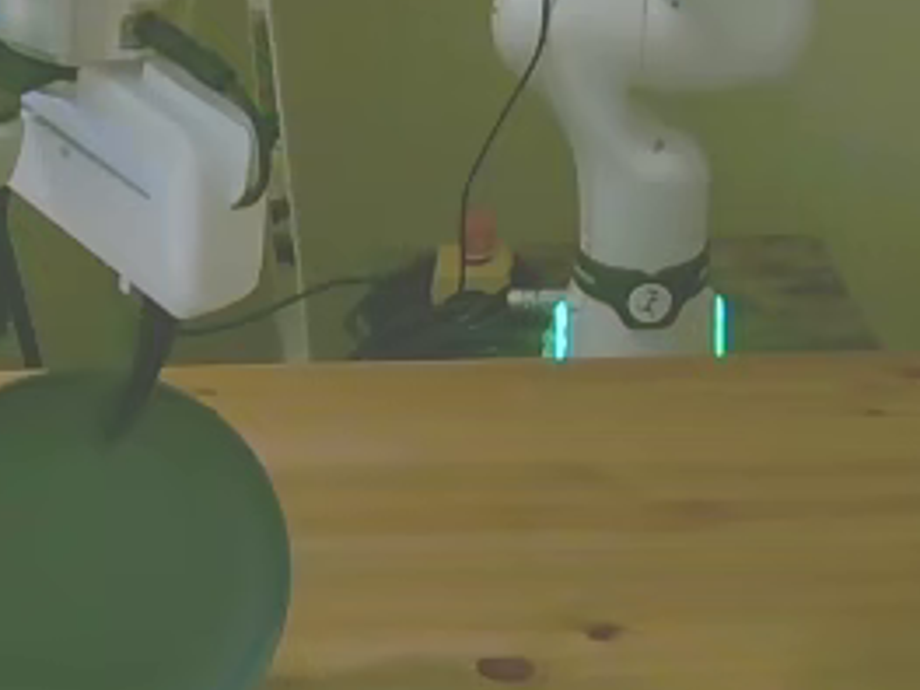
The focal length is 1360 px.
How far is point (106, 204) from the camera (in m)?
0.506
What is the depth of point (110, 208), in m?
0.505
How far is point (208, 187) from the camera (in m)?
0.473
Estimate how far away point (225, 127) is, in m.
0.468
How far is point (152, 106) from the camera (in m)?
0.469
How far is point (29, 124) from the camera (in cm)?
52.0
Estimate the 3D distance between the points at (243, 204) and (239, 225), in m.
0.008
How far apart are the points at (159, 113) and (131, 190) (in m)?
0.037
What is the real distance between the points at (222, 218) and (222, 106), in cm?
4.0
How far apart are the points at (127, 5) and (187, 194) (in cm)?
6.7
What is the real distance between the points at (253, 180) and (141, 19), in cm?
6.8
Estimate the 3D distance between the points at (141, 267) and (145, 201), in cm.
2.7
